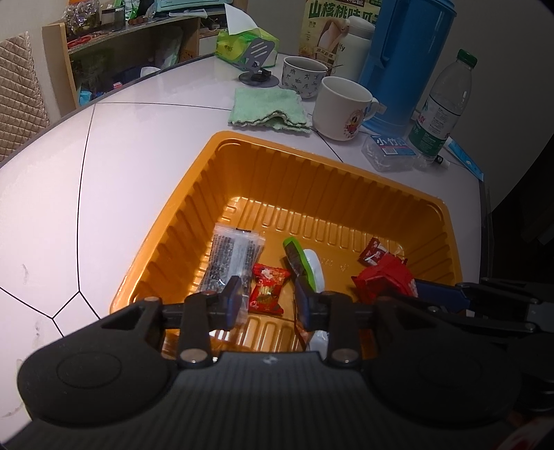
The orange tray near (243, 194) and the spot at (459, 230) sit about 34 centimetres from each other.
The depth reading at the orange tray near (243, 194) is 29 centimetres.
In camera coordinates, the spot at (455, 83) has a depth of 27 centimetres.
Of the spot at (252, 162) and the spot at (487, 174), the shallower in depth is the spot at (252, 162).
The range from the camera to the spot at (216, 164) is 25 centimetres.
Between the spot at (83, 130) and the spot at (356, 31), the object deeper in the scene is the spot at (356, 31).
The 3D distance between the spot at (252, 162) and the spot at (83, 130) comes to 32 centimetres.
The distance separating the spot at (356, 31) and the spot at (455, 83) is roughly 23 centimetres.
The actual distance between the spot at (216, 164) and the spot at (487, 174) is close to 116 centimetres.
